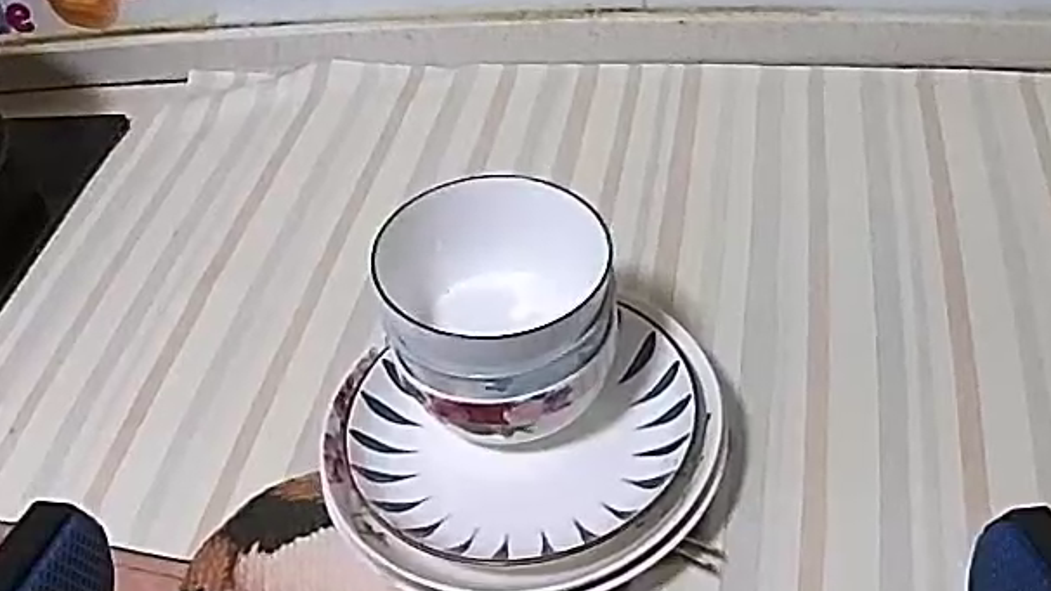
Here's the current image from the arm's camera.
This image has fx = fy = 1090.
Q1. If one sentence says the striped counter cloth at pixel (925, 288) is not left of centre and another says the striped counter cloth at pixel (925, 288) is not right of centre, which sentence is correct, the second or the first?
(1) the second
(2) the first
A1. 2

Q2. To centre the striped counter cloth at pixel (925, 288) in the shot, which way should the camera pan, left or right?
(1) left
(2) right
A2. 2

